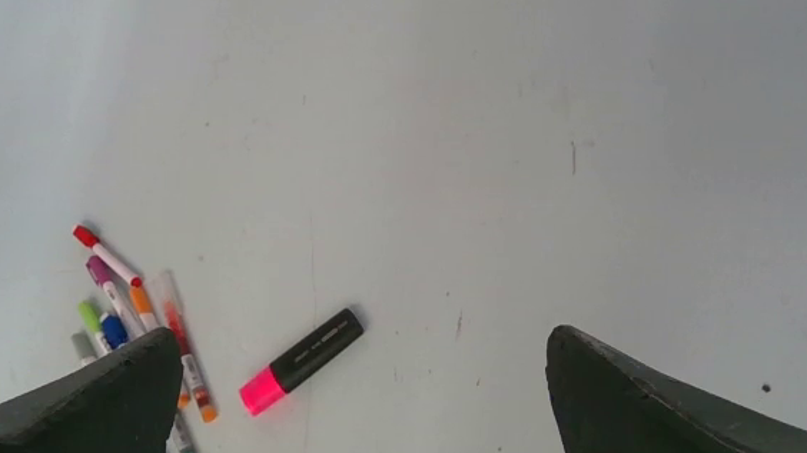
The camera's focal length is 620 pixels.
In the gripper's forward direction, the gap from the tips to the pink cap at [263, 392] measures 0.13 m.
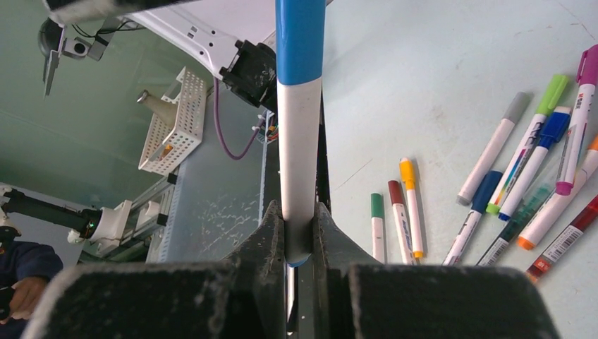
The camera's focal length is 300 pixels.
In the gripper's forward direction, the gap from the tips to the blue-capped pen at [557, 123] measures 0.11 m.
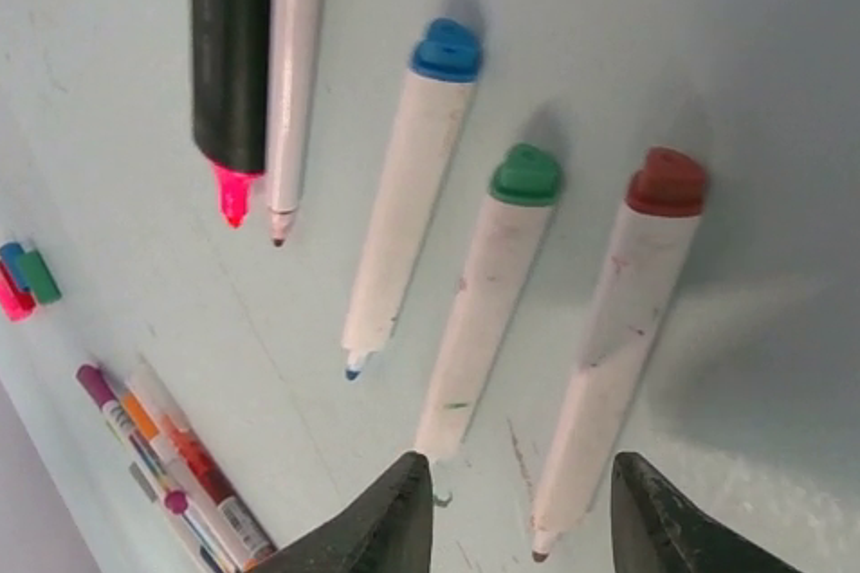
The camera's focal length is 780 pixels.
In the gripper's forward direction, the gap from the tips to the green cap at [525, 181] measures 0.04 m.
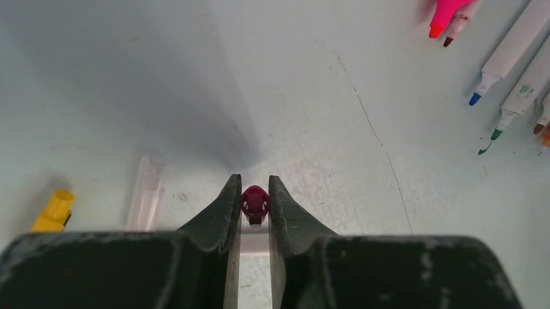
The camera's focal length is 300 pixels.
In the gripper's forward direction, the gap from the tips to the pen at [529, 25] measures 0.08 m.
